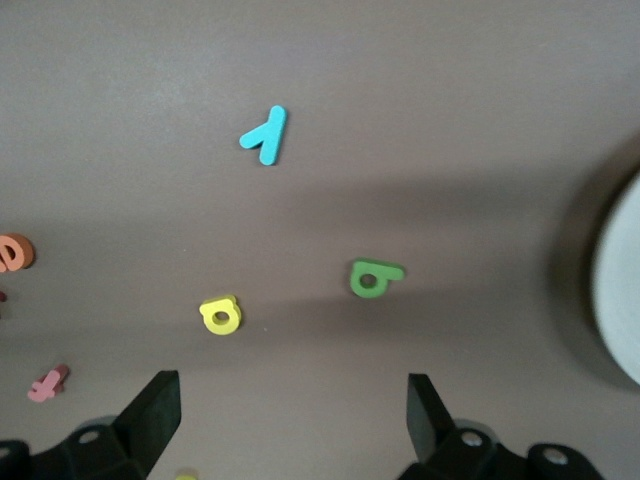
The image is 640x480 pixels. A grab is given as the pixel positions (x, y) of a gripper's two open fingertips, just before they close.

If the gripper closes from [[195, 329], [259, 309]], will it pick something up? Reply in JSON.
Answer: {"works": true}

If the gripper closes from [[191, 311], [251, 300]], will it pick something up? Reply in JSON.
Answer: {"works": true}

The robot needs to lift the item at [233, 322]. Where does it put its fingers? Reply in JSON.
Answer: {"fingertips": [[193, 321], [255, 304]]}

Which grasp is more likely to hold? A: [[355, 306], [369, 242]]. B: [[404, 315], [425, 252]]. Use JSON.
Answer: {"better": "A", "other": "misses"}

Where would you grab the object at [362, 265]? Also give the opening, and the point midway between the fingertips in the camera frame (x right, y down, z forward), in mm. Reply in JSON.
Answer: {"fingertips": [[369, 308], [381, 244]], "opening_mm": 45, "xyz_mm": [35, 24, 256]}

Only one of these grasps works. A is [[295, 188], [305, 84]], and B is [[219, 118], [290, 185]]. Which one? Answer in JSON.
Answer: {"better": "B", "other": "misses"}

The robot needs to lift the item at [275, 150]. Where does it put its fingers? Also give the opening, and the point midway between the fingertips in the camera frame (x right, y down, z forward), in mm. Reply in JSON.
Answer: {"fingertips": [[244, 108], [299, 160]], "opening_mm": 45, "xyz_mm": [-31, -65, 235]}

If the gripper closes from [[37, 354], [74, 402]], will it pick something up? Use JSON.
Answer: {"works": true}

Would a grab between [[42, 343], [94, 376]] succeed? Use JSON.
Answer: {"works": false, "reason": "slips"}

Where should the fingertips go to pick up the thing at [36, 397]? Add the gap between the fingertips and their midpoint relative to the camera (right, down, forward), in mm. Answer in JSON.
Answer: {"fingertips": [[37, 361], [71, 399]], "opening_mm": 38, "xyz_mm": [-199, 103, 284]}

